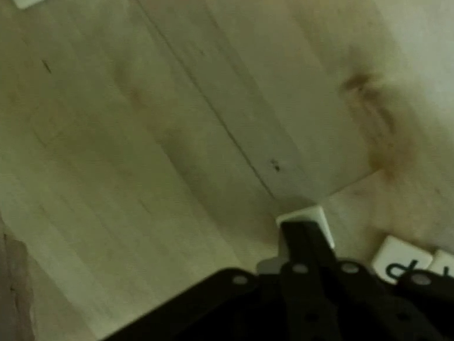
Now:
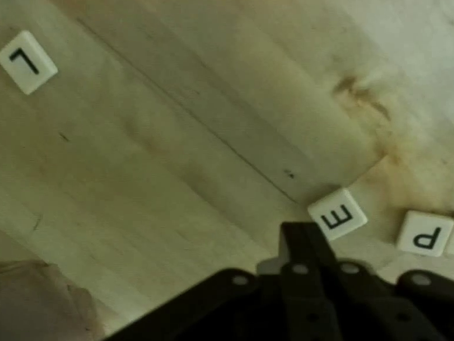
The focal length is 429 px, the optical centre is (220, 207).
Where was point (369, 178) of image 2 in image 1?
[357, 190]
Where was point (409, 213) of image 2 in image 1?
[389, 238]
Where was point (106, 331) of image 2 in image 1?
[34, 296]
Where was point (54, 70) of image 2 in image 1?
out of view
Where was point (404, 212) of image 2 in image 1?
[383, 236]
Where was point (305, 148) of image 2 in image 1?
[298, 141]
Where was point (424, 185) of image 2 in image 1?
[411, 211]
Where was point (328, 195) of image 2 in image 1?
[309, 198]
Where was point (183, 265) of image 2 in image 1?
[137, 241]
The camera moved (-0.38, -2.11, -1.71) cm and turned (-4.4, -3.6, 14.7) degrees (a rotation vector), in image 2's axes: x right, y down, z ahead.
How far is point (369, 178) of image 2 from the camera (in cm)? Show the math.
Match in image 1: (357, 190)
Lens distortion: small
Corrected for the turn = (357, 190) rotated by (4.4, 3.6, -14.7) degrees = (375, 118)
Shift in y = 118 − 178 = -60 px
Pixels from centre = 118 − 207 = -89 px
Depth = (focal length × move down − pixels from centre × move ahead) / shift = (429 × (-2.11) − (-89) × (-1.71)) / (-60) = (-905.19 − 152.19) / (-60) = -1057.38 / (-60) = 17.6 cm
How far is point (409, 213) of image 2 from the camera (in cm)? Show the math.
Match in image 1: (389, 238)
Lens distortion: small
Corrected for the turn = (389, 238) rotated by (4.4, 3.6, -14.7) degrees = (419, 157)
Shift in y = 157 − 213 = -56 px
Pixels from centre = 157 − 207 = -50 px
Depth = (focal length × move down − pixels from centre × move ahead) / shift = (429 × (-2.11) − (-50) × (-1.71)) / (-56) = (-905.19 − 85.5) / (-56) = -990.69 / (-56) = 17.7 cm
